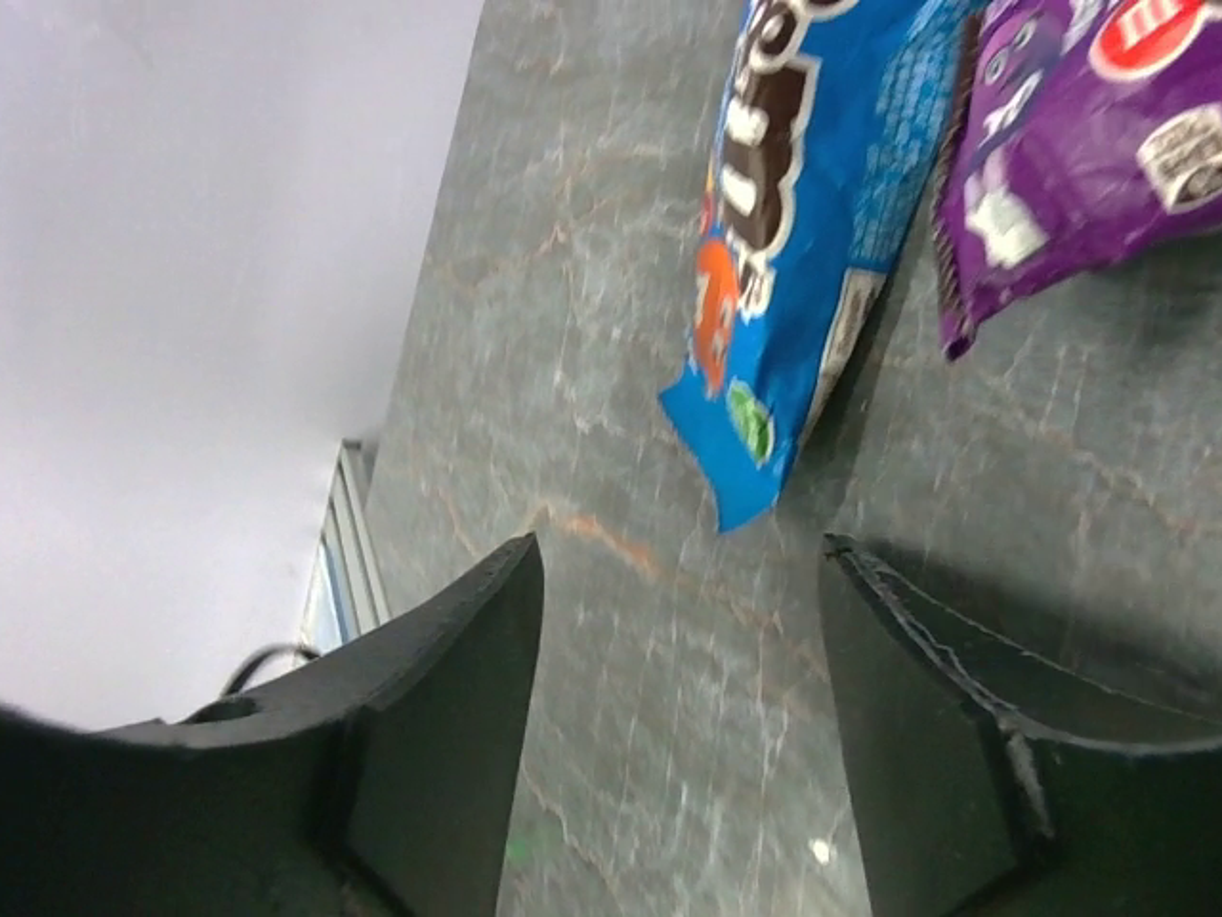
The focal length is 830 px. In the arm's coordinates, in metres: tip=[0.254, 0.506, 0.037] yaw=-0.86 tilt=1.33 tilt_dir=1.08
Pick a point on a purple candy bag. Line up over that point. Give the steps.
Purple candy bag: at (1167, 115)
Going straight down, the gripper lands at: (794, 564)
Error right in the image ≈ 0.093 m
Error up in the image ≈ 0.032 m
Image right, in the arm's axes = (cos(yaw), sin(yaw)) = (cos(-0.86), sin(-0.86)) = (0.652, -0.758)
Image up, in the arm's axes = (-sin(yaw), cos(yaw)) = (0.758, 0.652)
Move = error right × image right + error up × image up = 0.093 × (0.652, -0.758) + 0.032 × (0.758, 0.652) = (0.085, -0.050) m
Target = tip + move = (0.254, 0.506) + (0.085, -0.050) = (0.339, 0.456) m
Distance to move = √(0.085² + (-0.050)²) = 0.099 m
Already lined up (within 0.02 m)? 0.099 ≥ 0.02, so no
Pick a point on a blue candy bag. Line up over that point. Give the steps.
Blue candy bag: at (837, 100)
Going straight down, the gripper lands at: (794, 564)
Error right in the image ≈ 0.043 m
Error up in the image ≈ 0.068 m
Image right, in the arm's axes = (cos(yaw), sin(yaw)) = (cos(-0.86), sin(-0.86)) = (0.652, -0.758)
Image up, in the arm's axes = (-sin(yaw), cos(yaw)) = (0.758, 0.652)
Move = error right × image right + error up × image up = 0.043 × (0.652, -0.758) + 0.068 × (0.758, 0.652) = (0.080, 0.012) m
Target = tip + move = (0.254, 0.506) + (0.080, 0.012) = (0.334, 0.518) m
Distance to move = √(0.080² + 0.012²) = 0.081 m
Already lined up (within 0.02 m)? 0.081 ≥ 0.02, so no
